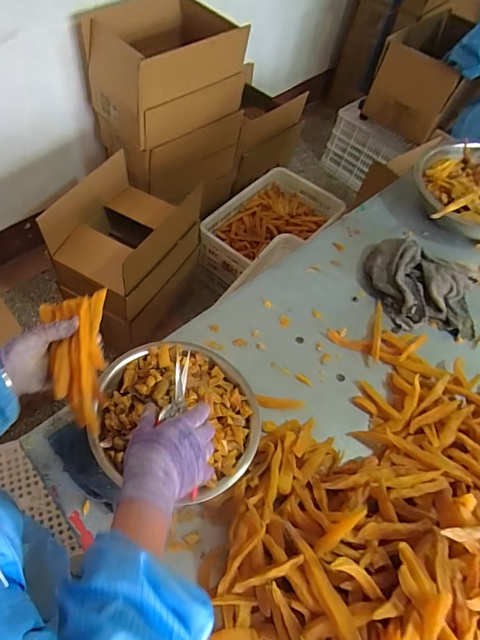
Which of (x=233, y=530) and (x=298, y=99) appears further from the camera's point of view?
(x=298, y=99)

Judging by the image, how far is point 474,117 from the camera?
1849mm

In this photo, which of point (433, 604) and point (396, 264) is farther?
point (396, 264)

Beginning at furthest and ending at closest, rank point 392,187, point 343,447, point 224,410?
point 392,187 > point 343,447 > point 224,410

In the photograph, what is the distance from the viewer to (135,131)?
1.468m

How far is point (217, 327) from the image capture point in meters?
0.805

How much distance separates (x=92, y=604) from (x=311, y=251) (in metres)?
0.805

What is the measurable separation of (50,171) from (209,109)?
67.5 cm

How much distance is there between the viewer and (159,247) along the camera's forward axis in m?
1.301

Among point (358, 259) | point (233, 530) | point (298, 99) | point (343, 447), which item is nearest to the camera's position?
point (233, 530)

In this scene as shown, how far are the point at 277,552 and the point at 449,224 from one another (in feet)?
2.636

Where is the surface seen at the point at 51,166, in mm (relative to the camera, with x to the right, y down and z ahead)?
(-785, -617, 1589)

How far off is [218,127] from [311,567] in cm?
146.0

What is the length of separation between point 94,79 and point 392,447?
1462 millimetres

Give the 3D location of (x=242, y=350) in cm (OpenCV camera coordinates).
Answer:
(-0.8, 6.2, 80.3)

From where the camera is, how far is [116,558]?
1.082ft

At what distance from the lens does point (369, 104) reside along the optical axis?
223.2cm

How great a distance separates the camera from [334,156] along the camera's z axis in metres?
2.458

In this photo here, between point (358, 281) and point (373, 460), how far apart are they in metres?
0.385

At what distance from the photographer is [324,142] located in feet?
8.464

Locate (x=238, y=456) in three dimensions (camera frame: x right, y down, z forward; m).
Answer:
(-0.012, 0.207, 0.619)

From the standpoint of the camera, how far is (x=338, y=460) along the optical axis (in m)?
0.704
